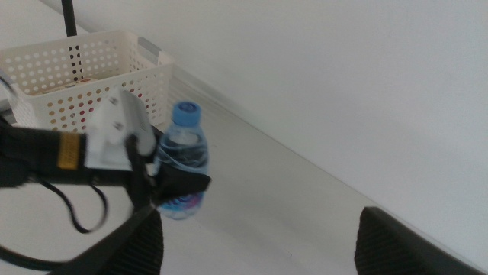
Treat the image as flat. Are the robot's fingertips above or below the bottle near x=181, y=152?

Below.

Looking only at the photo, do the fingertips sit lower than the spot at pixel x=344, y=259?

No.

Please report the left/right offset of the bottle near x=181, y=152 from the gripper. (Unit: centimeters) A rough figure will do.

Left 8 cm.

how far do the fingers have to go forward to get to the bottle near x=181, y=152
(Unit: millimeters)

~246 mm.

